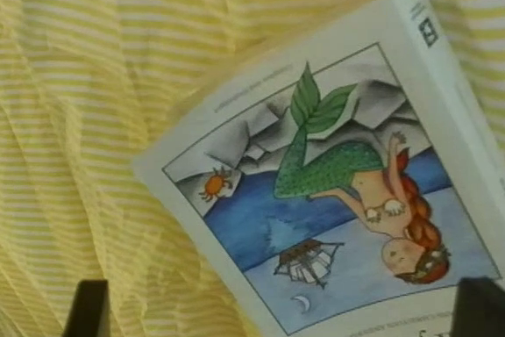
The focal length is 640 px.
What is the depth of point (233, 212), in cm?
29.2
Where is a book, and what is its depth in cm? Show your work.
Pixel: (326, 173)
Edge pixels: (232, 291), (503, 160)
Size in the image = sqrt((503 - 232)^2 + (291 - 160)^2) = 301 px
True size: about 13.1 cm
Depth = focal length * true size / size in the image = 640 * 13.1 / 301 = 27.9 cm
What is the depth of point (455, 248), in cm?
26.2
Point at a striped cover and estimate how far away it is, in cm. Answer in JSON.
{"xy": [77, 4], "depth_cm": 38.3}
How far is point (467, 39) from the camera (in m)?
0.225
